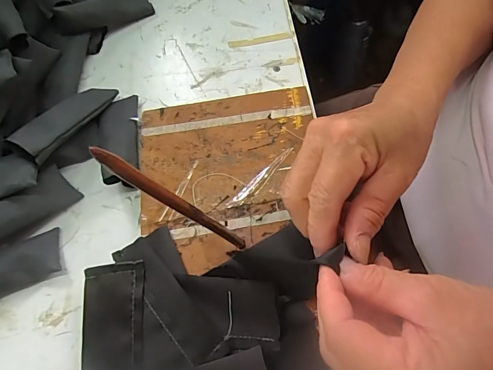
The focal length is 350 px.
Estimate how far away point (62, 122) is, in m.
0.338
